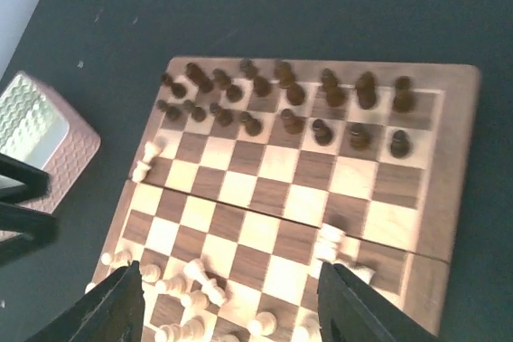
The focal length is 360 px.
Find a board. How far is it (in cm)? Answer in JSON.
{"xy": [253, 198], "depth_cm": 29.9}
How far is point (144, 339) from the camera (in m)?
0.30
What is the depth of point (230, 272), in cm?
28.8
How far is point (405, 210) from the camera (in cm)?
24.4
